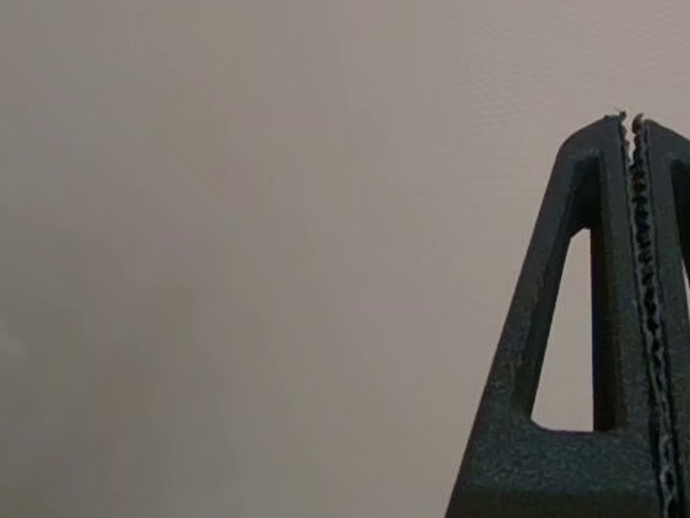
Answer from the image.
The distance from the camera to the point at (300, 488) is 646mm.
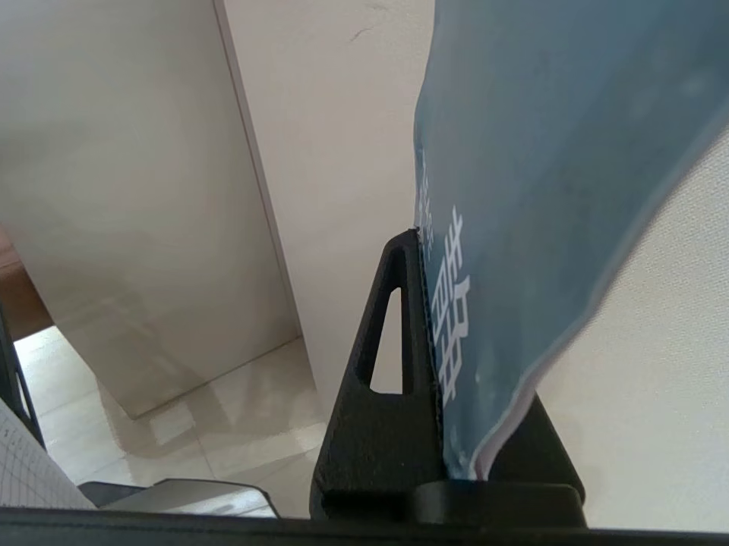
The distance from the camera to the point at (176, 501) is 670mm.
